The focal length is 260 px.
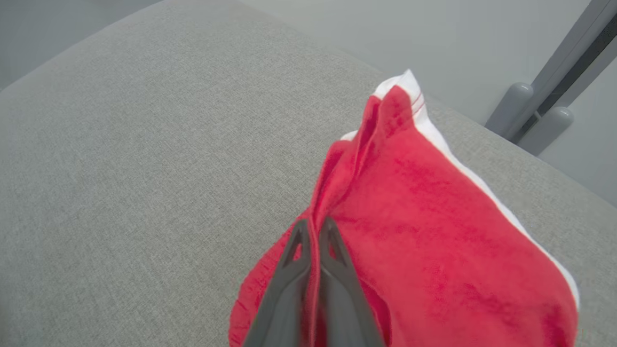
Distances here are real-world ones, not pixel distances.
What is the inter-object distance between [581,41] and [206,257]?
0.562 metres

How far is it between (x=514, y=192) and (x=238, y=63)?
310 mm

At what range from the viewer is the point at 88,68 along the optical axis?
13.70 inches

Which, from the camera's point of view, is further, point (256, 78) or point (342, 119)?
point (256, 78)

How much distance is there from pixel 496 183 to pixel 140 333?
29.3 cm

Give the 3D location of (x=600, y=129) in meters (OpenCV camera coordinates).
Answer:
(0.464, -0.072, 0.404)

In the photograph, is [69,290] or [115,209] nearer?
[69,290]

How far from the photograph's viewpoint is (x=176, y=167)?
9.28 inches

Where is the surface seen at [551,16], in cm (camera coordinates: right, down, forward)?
(35.1, -22.8, 38.3)

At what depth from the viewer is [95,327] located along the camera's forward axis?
6.64 inches

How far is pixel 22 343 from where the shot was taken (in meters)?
0.171

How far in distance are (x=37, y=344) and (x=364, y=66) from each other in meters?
0.393

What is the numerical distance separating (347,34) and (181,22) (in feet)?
1.399

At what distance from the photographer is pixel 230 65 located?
0.320m

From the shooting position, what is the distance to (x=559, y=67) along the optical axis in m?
0.414

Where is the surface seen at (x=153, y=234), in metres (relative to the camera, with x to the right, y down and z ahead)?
(-0.121, 0.047, 0.201)

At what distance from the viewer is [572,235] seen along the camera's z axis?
0.618ft

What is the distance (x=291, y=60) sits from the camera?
0.324 metres

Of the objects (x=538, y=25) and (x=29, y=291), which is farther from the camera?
(x=538, y=25)

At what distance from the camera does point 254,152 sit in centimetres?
23.9

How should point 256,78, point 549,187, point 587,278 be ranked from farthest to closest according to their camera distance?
point 256,78 > point 549,187 > point 587,278

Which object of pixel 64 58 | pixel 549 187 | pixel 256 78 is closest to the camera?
pixel 549 187

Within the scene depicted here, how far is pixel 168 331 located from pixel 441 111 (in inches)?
11.95
